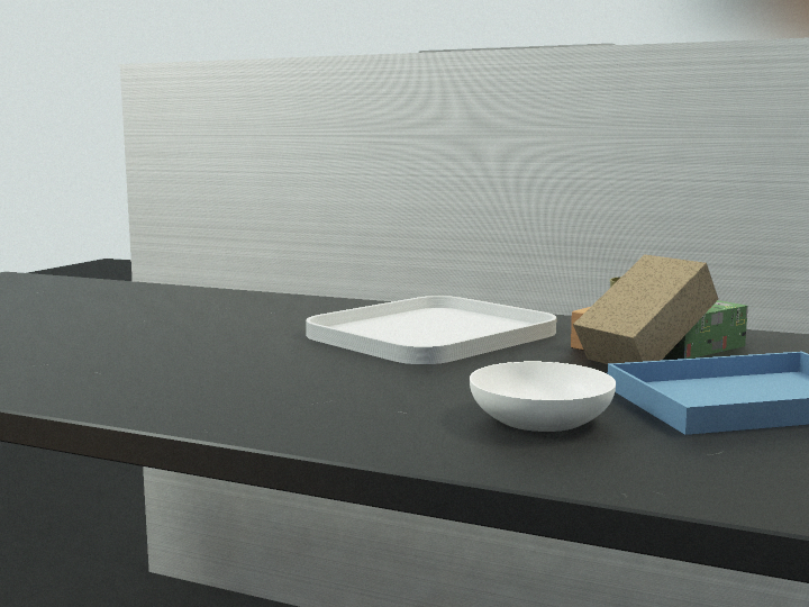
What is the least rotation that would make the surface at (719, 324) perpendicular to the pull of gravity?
Approx. 90 degrees
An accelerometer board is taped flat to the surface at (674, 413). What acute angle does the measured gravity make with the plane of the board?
Approx. 0 degrees
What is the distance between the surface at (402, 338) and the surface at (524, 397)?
Approx. 27cm
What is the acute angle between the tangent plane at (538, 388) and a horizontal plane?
Approx. 46 degrees
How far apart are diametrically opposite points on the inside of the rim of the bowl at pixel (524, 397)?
Approx. 12cm
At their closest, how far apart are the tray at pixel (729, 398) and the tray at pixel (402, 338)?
Approx. 17cm
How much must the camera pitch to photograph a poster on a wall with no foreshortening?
Approx. 11 degrees
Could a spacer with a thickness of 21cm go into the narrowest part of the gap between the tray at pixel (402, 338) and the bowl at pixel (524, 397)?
No
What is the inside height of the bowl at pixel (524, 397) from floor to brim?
Approx. 3cm
